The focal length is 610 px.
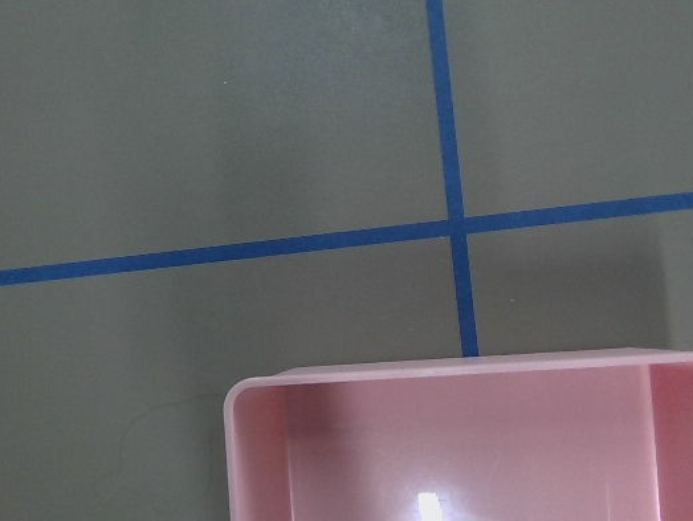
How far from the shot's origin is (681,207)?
37.9cm

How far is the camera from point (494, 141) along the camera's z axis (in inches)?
15.29

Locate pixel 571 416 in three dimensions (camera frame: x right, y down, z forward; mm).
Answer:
(138, 96, 376)

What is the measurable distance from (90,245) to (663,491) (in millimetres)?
390

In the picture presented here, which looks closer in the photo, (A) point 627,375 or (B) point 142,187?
(A) point 627,375

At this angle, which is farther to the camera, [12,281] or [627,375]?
[12,281]

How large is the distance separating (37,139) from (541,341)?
1.160 feet

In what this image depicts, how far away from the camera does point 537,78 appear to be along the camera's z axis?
1.273ft

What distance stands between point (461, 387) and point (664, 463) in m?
0.13

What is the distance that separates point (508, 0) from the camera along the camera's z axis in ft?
1.28

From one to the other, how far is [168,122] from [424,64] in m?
0.17

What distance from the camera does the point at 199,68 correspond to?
15.84 inches

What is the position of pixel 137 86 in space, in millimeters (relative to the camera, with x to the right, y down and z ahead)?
(-138, -115, 405)

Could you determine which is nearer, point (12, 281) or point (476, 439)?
point (476, 439)

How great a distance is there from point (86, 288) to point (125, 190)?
2.75 inches

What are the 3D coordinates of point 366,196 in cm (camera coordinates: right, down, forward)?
(1.3, -4.1, 39.2)

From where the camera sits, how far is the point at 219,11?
40.3 centimetres

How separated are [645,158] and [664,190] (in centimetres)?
2.2

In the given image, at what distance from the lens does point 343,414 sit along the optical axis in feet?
1.26

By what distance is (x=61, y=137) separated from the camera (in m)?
0.41

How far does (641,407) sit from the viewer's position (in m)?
0.37
